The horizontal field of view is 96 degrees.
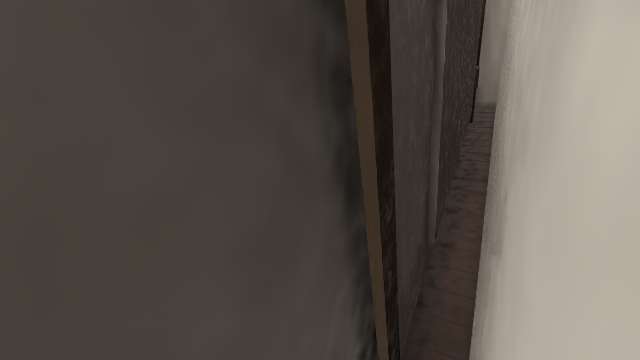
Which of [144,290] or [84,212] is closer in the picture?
[84,212]

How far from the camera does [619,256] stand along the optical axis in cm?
7.6

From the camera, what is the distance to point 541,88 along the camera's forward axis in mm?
240

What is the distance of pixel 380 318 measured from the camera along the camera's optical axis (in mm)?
555

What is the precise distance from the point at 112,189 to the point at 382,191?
13.14 inches

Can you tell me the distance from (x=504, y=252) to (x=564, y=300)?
0.871ft

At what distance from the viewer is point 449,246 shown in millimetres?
1272

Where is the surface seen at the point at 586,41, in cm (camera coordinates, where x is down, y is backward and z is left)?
(-6.3, -13.2, -12.1)

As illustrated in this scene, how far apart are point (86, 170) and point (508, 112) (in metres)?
0.751

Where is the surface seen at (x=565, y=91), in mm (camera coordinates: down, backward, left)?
(-48, -158, -133)

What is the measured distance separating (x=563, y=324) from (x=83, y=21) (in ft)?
0.841

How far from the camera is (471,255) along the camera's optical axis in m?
1.211

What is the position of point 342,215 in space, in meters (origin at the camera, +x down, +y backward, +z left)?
(0.057, -0.465, -0.036)

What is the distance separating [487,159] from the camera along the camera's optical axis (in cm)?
186.1

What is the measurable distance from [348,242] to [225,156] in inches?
12.47

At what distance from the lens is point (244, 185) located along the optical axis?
264 millimetres

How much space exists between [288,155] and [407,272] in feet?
2.033

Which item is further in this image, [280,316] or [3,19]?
[280,316]

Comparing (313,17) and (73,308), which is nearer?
(73,308)

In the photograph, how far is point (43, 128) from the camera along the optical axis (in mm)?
140

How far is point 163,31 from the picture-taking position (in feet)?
0.606

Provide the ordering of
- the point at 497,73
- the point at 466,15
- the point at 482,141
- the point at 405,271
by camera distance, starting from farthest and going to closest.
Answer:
1. the point at 497,73
2. the point at 482,141
3. the point at 466,15
4. the point at 405,271

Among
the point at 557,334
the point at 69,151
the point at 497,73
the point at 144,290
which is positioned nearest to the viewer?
the point at 557,334
